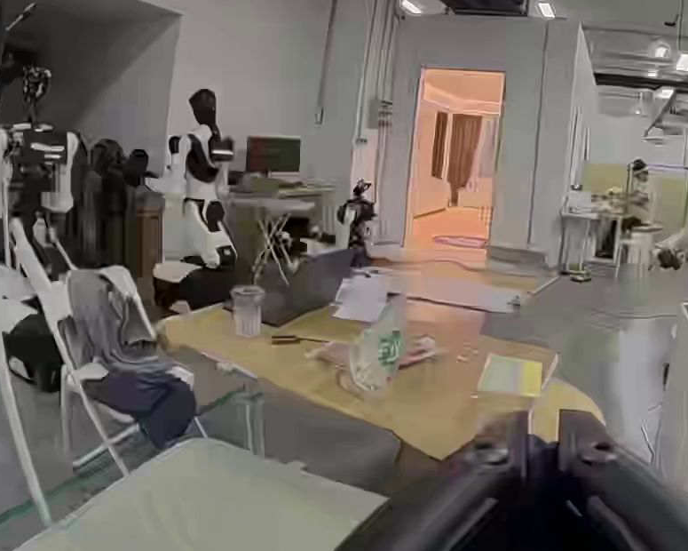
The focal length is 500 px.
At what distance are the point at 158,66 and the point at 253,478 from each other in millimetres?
4356

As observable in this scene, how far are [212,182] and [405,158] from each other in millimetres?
3237

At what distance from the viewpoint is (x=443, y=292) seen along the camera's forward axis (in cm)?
453.1

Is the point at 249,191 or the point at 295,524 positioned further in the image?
the point at 249,191

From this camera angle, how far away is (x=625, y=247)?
5.570m

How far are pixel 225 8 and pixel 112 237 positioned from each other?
7.900 ft

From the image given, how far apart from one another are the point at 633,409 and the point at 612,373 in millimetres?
504

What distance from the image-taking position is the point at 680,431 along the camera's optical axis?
43.70 inches

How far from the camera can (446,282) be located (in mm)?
4944

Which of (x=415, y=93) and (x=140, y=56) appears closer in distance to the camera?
(x=140, y=56)

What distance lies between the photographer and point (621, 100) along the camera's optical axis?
259.73 inches

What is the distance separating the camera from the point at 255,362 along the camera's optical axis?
1.252 metres

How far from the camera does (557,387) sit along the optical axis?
181.5 cm

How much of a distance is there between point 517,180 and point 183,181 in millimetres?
3915

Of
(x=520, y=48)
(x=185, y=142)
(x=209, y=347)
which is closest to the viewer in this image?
(x=209, y=347)

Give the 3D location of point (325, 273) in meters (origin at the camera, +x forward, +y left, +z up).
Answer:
(1.494, 0.055, 0.006)

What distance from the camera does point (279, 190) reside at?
5103 mm

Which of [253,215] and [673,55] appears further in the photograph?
[673,55]

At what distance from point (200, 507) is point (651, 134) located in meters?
7.772

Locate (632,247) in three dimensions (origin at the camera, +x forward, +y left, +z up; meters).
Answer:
(5.495, -3.505, 0.280)

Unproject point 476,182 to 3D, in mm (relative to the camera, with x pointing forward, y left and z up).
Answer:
(6134, -1640, 1164)

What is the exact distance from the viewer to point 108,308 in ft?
6.147

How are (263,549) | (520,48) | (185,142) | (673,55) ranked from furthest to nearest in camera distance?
1. (673,55)
2. (520,48)
3. (185,142)
4. (263,549)
